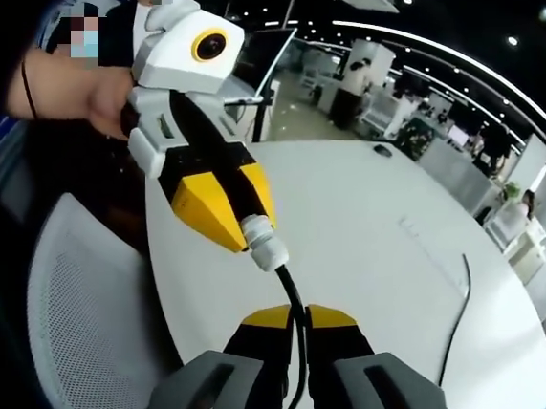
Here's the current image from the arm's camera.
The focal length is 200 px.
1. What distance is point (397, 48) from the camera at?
About 130.8 inches.
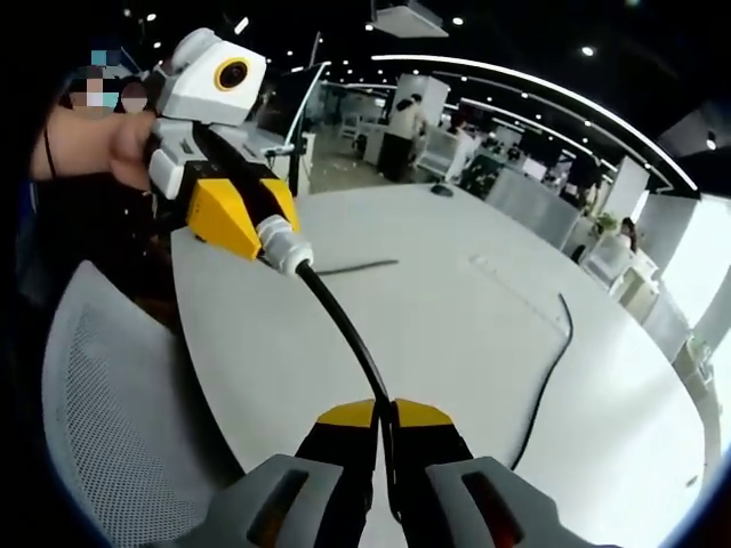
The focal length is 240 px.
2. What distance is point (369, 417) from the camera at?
About 3.3 inches.
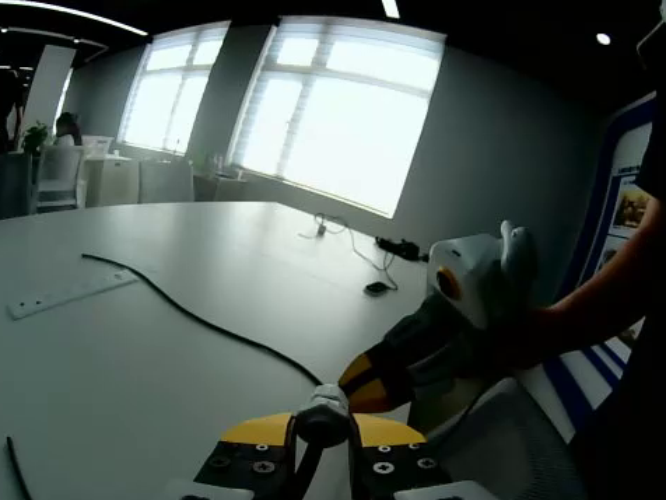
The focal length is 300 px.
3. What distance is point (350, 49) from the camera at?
About 95.8 inches.
